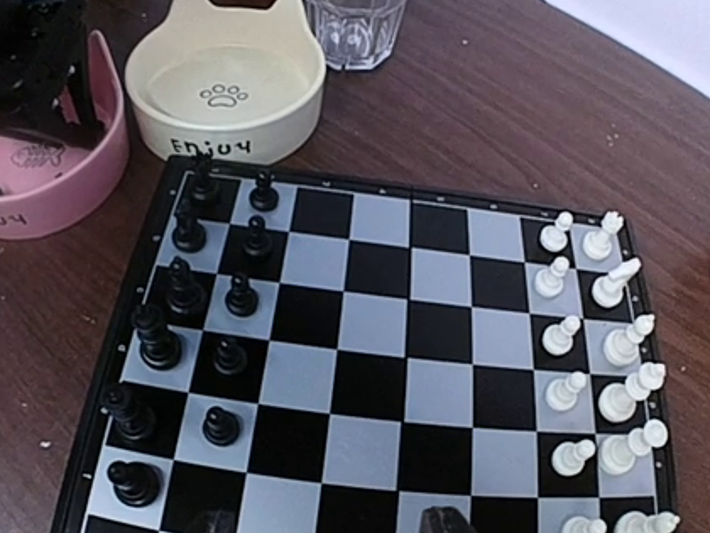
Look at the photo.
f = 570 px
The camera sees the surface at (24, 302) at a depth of 27.3 centimeters.
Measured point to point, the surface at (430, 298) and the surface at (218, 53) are 23.5 centimeters apart.
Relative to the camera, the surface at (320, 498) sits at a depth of 22.6 centimeters.
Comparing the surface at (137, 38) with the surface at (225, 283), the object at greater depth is the surface at (137, 38).
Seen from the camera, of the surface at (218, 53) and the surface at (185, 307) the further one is the surface at (218, 53).
